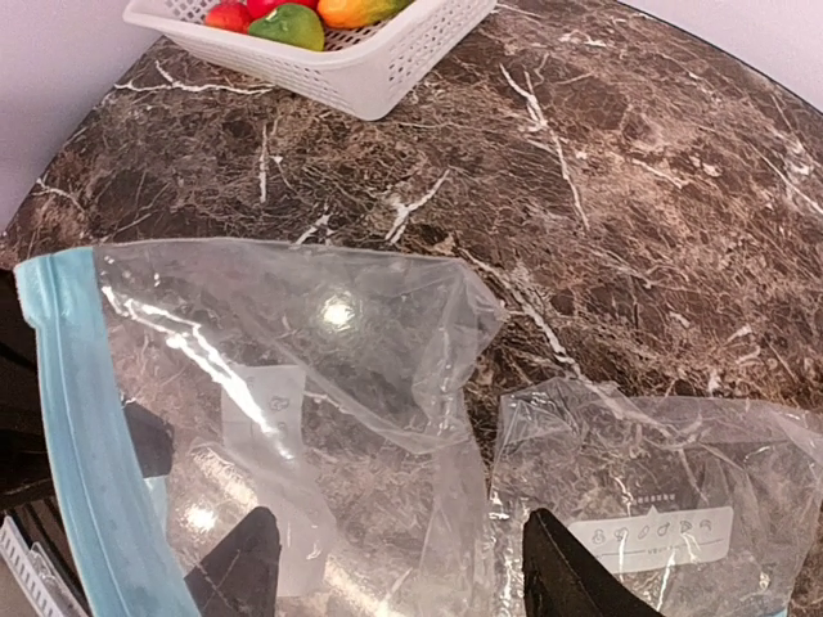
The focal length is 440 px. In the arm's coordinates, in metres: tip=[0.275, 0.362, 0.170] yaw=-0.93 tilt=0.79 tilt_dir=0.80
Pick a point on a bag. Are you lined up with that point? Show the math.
Bag: pixel (692, 495)
Spot straight below the gripper: (446, 486)
Error right in the image ≈ 0.153 m
Error up in the image ≈ -0.021 m
Image right, in the arm's axes = (cos(yaw), sin(yaw)) = (cos(-0.93), sin(-0.93)) = (0.598, -0.802)
Image up, in the arm's axes = (-sin(yaw), cos(yaw)) = (0.802, 0.598)
Move = error right * image right + error up * image up = 0.153 * (0.598, -0.802) + (-0.021) * (0.802, 0.598) = (0.075, -0.135) m
Goal = tip + move = (0.275, 0.362) + (0.075, -0.135) = (0.350, 0.227) m
Distance to move = sqrt(0.075^2 + (-0.135)^2) = 0.154 m
Lined up (within 0.02 m)? 0.154 >= 0.02, so no
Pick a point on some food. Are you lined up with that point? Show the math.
Food: pixel (292, 25)
Spot straight below the gripper: (446, 486)
Error right in the image ≈ -0.107 m
Error up in the image ≈ 0.347 m
Image right, in the arm's axes = (cos(yaw), sin(yaw)) = (cos(-0.93), sin(-0.93)) = (0.598, -0.802)
Image up, in the arm's axes = (-sin(yaw), cos(yaw)) = (0.802, 0.598)
Move = error right * image right + error up * image up = -0.107 * (0.598, -0.802) + 0.347 * (0.802, 0.598) = (0.214, 0.293) m
Goal = tip + move = (0.275, 0.362) + (0.214, 0.293) = (0.489, 0.655) m
Distance to move = sqrt(0.214^2 + 0.293^2) = 0.363 m
Lined up (within 0.02 m)? 0.363 >= 0.02, so no
